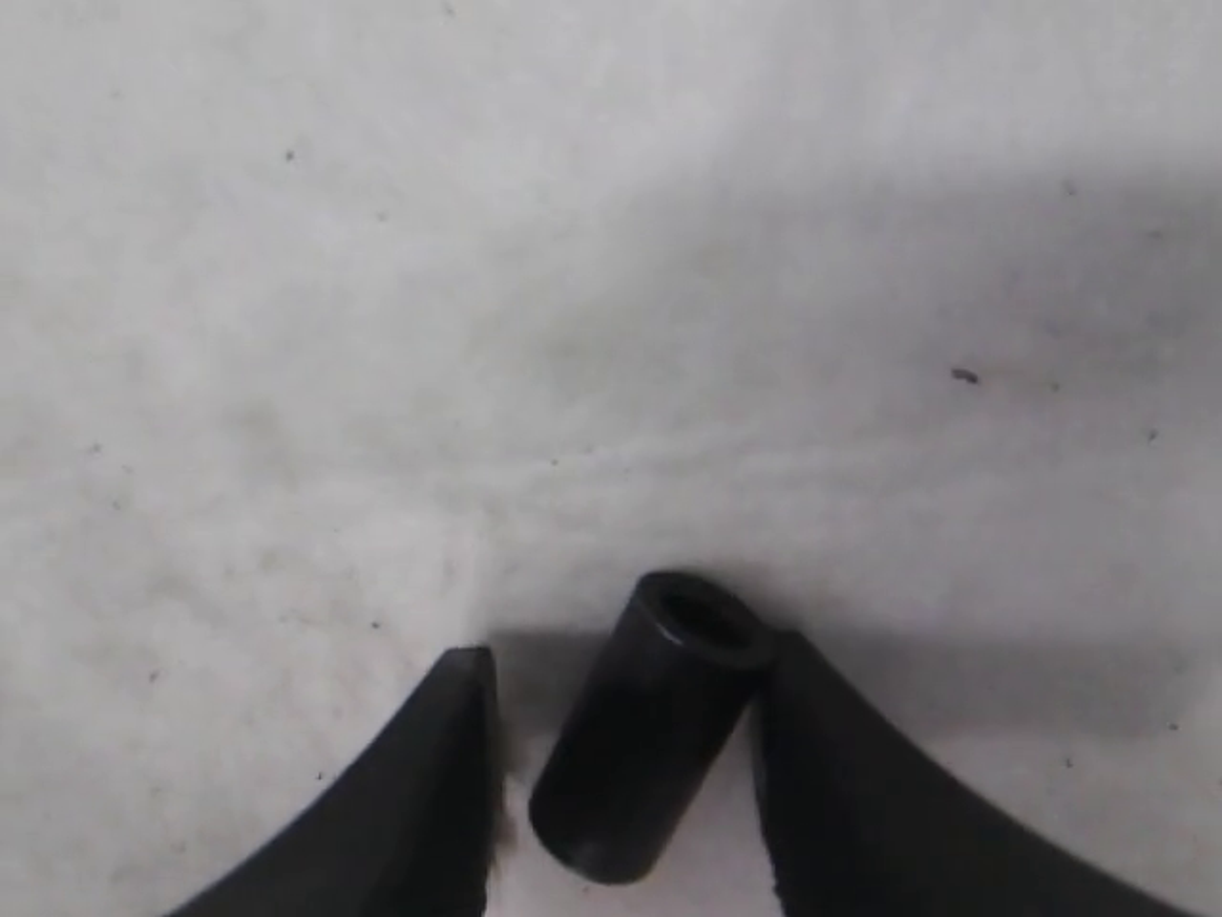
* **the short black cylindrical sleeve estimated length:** 39 mm
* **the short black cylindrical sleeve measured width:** 18 mm
